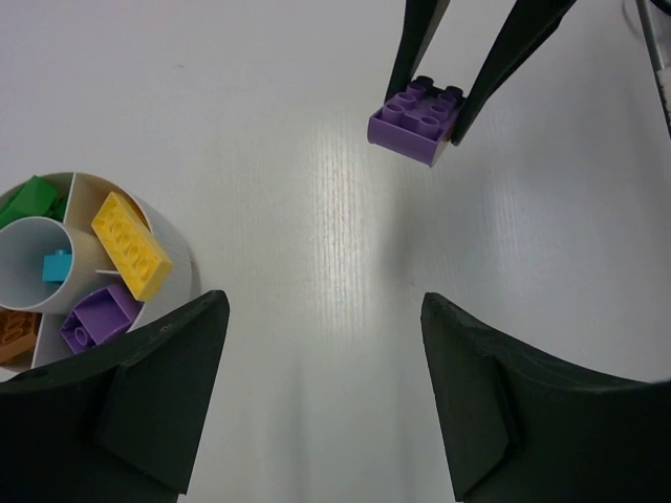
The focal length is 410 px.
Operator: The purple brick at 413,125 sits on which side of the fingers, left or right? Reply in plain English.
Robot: In the photo, the purple brick at 413,125 is found to the right of the gripper.
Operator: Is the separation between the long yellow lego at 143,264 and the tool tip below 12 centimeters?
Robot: No.
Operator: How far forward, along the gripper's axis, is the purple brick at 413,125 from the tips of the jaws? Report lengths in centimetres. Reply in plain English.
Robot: In the pointing direction, the distance still to close between the jaws and the purple brick at 413,125 is 7.5 centimeters.
